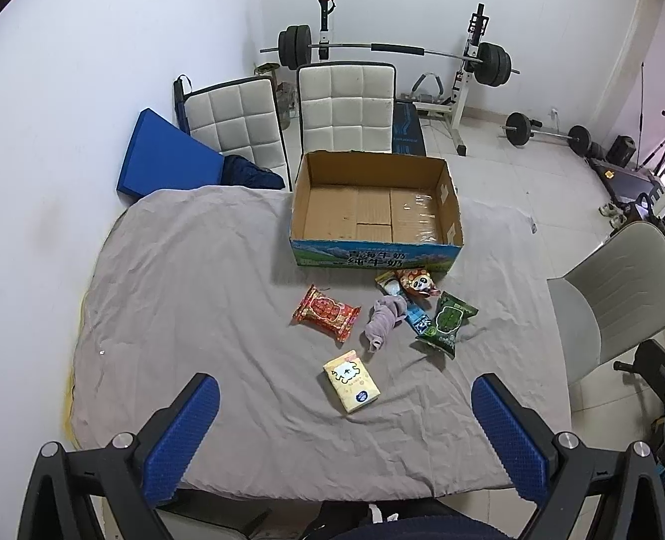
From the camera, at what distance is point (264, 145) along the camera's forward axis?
46.73 inches

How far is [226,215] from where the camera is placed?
732mm

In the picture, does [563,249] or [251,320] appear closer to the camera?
[251,320]

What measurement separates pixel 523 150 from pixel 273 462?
2.630 meters

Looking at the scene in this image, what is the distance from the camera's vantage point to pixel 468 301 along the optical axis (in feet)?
1.904

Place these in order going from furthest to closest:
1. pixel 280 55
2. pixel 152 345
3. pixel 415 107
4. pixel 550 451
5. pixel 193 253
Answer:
pixel 415 107, pixel 280 55, pixel 193 253, pixel 152 345, pixel 550 451

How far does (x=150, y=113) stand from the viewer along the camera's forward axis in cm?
76.2

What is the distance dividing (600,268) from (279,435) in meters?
1.140

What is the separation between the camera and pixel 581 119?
6.222 feet

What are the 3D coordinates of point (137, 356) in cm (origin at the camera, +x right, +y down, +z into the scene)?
(-41.5, 17.8, 53.4)

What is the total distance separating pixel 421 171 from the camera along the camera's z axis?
0.700m

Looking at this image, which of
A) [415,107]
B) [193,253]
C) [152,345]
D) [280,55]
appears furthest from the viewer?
[415,107]

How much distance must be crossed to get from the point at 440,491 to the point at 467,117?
2650 mm

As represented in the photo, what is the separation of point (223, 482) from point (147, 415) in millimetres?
199

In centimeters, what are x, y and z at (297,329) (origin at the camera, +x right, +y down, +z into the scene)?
(-6.6, 11.3, 57.1)

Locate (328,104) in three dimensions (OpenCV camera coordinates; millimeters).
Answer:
(-24, -684, 1134)

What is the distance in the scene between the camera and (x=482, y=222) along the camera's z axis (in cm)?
69.8

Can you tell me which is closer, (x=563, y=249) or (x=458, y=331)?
(x=458, y=331)

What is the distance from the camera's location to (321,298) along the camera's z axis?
0.583m

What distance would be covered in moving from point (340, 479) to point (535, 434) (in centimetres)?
46.3

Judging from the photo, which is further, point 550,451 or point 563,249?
point 563,249

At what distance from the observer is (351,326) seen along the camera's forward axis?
1.825 ft

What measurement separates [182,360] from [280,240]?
33.7 centimetres
